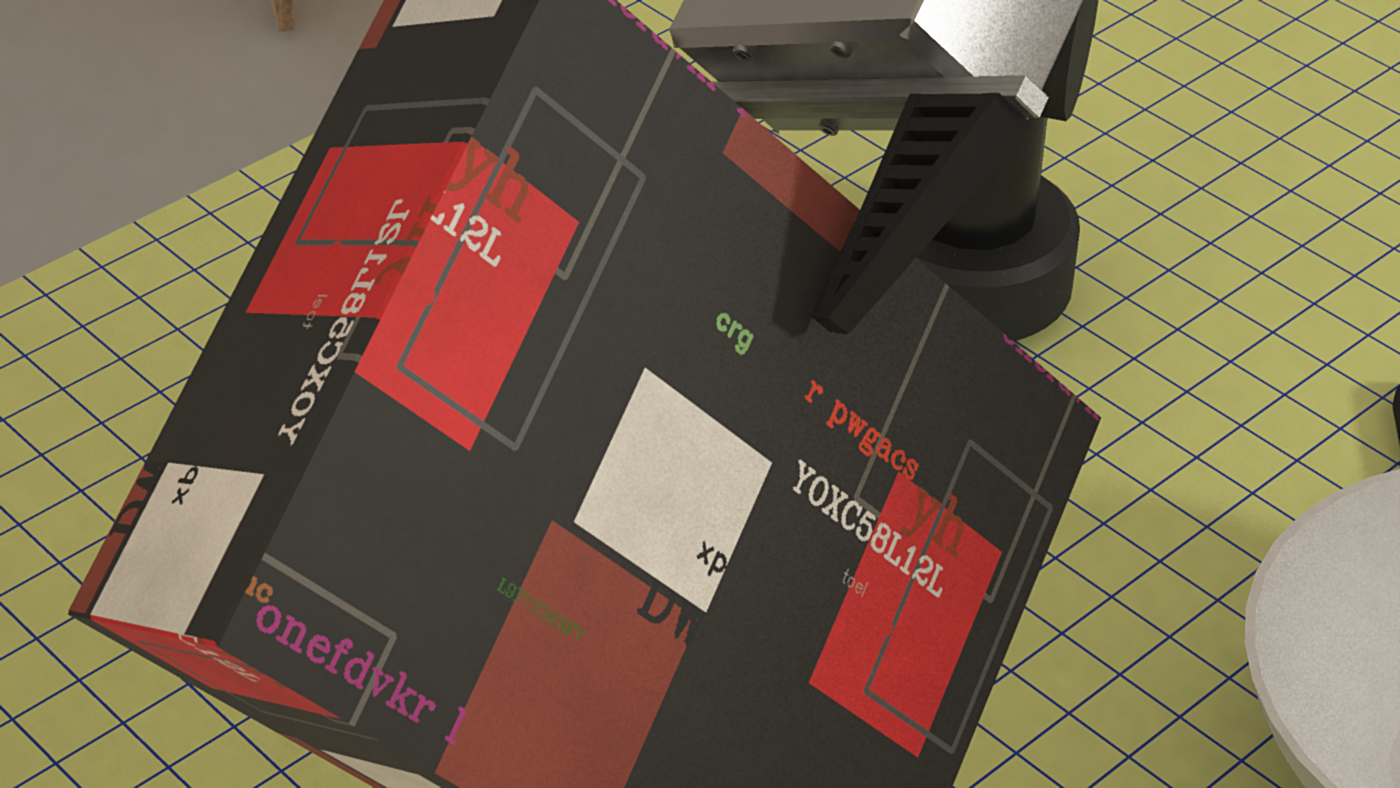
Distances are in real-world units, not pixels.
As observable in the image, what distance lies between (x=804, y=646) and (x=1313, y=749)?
27.2cm

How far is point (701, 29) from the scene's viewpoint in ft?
2.142

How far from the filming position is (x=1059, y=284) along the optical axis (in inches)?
38.78

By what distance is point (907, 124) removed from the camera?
1.989ft

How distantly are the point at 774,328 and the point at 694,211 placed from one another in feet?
0.112

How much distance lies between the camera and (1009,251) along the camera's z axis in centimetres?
97.7

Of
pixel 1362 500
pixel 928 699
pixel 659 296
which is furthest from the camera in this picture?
pixel 1362 500

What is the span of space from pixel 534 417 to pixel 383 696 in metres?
0.065

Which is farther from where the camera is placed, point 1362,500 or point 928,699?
point 1362,500

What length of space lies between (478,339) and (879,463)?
0.116 metres

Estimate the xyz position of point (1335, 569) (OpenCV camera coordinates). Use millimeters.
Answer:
(198, 55, 856)

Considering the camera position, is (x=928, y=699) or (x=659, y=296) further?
(x=928, y=699)

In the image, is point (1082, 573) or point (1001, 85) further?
point (1082, 573)

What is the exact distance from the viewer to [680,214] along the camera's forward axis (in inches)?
22.82

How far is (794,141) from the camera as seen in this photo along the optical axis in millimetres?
1085

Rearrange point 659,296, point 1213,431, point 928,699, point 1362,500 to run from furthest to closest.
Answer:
point 1213,431
point 1362,500
point 928,699
point 659,296

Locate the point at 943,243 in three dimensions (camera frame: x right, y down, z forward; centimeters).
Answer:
(8.7, -5.4, 98.0)

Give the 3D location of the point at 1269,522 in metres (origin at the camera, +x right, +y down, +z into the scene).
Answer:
(0.191, 0.043, 0.924)

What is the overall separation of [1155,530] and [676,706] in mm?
371

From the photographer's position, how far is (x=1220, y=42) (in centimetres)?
114.0

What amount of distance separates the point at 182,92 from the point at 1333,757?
1.586 metres

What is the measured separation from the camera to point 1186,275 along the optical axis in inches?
40.29

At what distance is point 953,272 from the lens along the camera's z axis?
0.969 metres
